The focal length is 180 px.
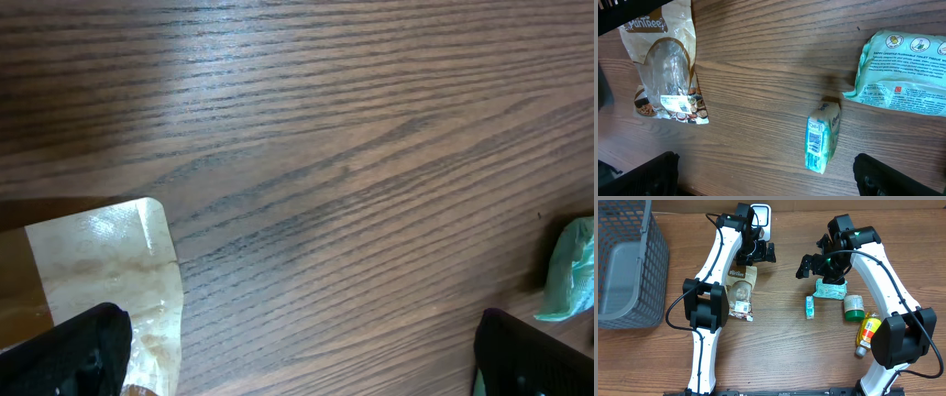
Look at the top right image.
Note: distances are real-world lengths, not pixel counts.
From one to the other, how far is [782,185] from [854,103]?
0.666 feet

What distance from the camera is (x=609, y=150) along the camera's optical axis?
2.093 ft

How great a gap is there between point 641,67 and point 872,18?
0.338 metres

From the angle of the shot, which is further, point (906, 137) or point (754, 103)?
point (754, 103)

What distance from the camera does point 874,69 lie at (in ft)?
0.536

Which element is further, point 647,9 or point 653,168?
point 647,9

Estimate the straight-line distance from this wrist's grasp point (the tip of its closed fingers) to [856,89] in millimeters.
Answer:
129

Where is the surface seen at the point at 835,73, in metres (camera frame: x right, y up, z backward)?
(0.077, 0.028, -0.209)

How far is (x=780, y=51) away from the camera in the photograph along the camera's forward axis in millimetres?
227

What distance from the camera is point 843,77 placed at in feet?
0.679

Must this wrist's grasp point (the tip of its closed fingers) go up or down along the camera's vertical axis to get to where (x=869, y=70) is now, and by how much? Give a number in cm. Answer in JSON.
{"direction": "up", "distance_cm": 6.0}

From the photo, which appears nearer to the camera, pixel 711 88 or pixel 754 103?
pixel 754 103

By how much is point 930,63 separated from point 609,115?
2.402ft

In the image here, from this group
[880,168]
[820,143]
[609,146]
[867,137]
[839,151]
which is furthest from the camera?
[609,146]

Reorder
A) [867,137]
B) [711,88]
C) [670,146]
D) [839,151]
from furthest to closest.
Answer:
[670,146] → [711,88] → [839,151] → [867,137]

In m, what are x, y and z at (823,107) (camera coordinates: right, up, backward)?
(0.061, -0.012, -0.201)

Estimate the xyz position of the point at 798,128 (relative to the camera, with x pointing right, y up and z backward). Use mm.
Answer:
(42, -45, -259)

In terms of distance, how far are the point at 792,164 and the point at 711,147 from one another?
6.93 inches

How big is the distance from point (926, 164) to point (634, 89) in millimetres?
552

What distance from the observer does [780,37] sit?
0.725 feet

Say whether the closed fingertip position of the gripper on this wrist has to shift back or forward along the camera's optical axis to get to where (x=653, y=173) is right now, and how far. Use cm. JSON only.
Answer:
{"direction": "back", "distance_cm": 2.1}

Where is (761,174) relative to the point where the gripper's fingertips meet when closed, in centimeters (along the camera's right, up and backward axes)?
(-1.6, -11.0, -23.5)

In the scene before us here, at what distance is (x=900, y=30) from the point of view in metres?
0.169

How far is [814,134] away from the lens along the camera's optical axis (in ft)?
0.631

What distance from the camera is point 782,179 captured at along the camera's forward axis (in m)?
0.312

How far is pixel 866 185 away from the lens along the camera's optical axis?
8.4 cm

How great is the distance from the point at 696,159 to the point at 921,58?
17.16 inches
